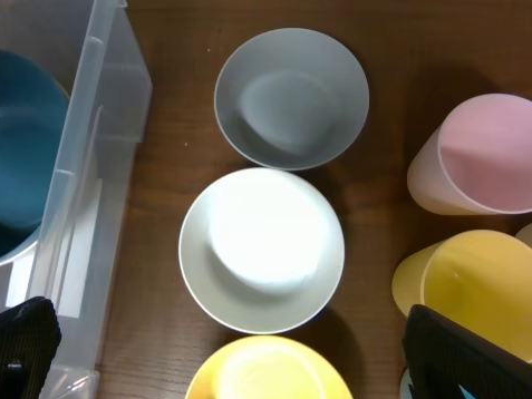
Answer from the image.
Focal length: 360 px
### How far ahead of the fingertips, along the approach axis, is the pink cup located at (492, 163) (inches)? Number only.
7.4

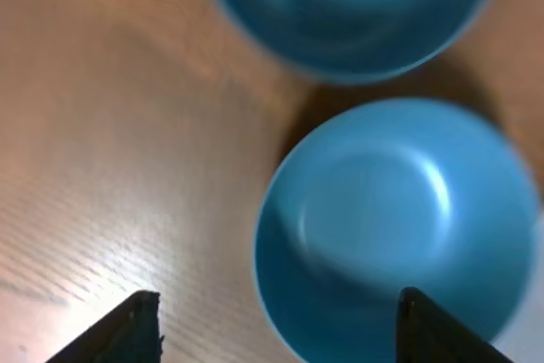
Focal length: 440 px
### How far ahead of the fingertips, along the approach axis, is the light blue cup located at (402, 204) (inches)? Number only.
7.6

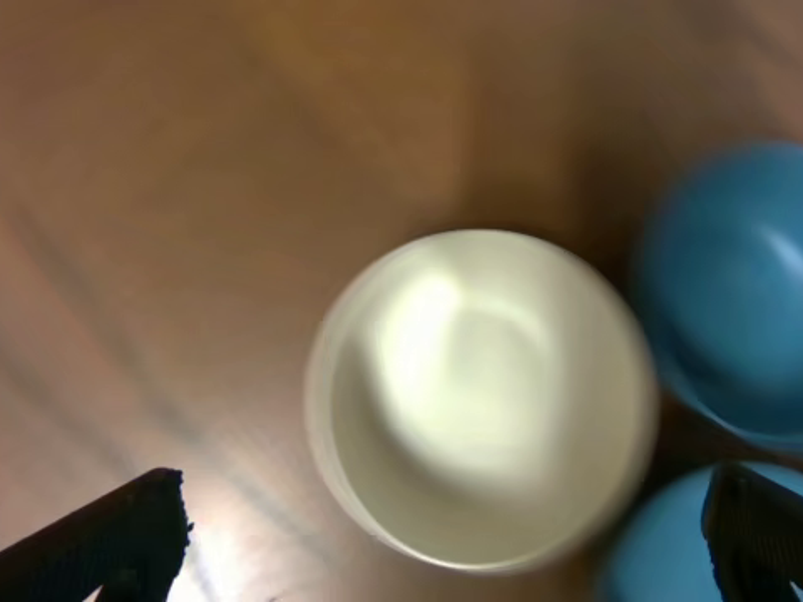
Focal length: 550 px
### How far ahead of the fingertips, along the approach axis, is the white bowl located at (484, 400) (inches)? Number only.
8.0

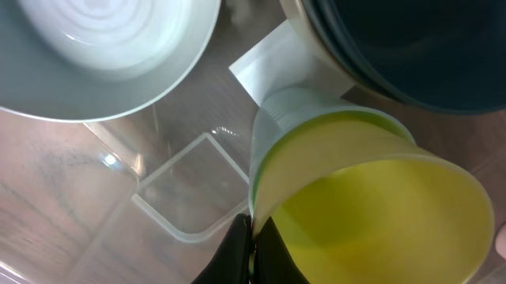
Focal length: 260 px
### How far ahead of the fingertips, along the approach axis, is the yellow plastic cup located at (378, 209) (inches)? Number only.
1.4

